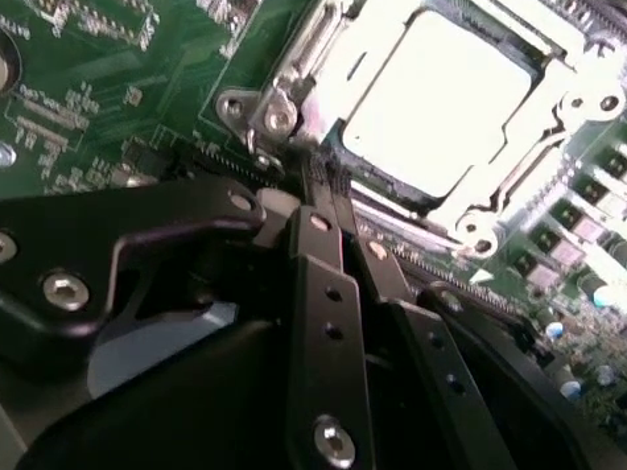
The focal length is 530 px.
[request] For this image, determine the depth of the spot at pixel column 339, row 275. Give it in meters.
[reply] That's 0.103m.
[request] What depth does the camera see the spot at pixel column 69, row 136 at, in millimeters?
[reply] I'd estimate 145mm.
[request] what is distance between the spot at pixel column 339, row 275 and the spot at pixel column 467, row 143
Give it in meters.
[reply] roughly 0.070m
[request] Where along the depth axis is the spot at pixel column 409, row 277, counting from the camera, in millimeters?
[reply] 179mm.
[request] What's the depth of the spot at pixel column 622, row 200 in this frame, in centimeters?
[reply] That's 16.7cm.
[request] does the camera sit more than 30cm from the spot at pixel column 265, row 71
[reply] no
